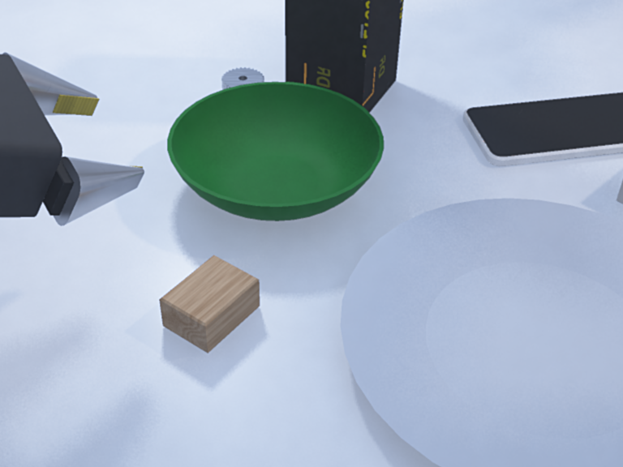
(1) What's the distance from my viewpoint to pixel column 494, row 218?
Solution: 565 mm.
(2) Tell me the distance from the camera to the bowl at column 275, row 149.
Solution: 633 mm.
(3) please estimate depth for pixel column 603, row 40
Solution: 777 mm.
